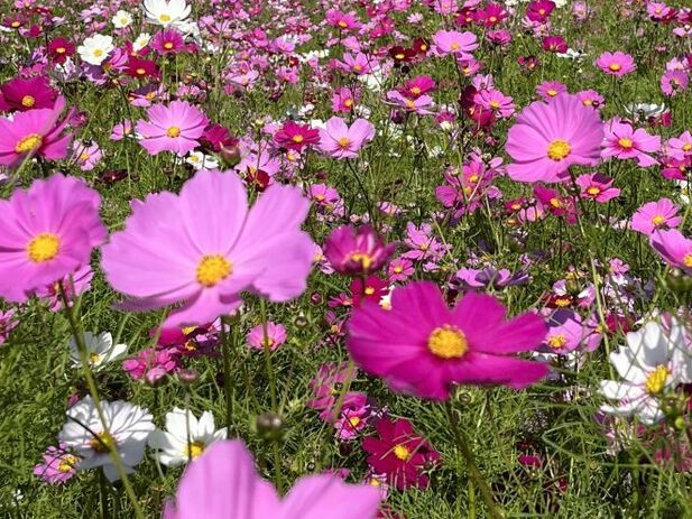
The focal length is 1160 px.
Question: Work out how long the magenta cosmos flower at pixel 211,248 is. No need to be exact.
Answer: 3in

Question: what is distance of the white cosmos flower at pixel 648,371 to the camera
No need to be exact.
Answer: 24in

